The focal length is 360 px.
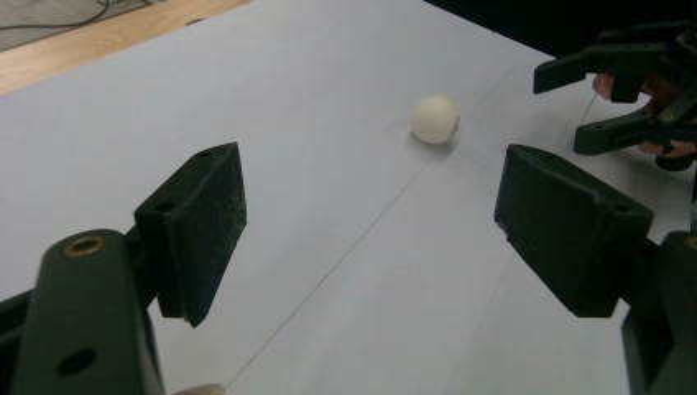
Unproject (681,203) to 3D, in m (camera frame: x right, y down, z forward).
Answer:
(0.291, 0.005, 0.310)

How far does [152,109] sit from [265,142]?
10.1 cm

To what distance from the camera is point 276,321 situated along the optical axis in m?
0.202

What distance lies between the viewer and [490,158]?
31.6cm

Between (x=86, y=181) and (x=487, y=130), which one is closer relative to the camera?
(x=86, y=181)

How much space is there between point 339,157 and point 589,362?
8.49 inches

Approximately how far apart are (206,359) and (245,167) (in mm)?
138

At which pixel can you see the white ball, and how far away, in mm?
[436,119], 288 mm

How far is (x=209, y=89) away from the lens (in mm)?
325

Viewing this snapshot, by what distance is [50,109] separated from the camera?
28.3 centimetres

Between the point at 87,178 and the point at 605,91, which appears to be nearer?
the point at 87,178

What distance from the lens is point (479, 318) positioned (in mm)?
220

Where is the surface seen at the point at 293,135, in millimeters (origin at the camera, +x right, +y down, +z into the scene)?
(-46, -52, 301)

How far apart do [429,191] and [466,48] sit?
0.836 feet

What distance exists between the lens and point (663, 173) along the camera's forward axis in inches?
13.13

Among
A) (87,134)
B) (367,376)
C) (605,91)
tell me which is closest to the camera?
(367,376)

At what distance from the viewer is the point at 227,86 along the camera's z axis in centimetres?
33.2

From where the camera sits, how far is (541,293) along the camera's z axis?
0.236m
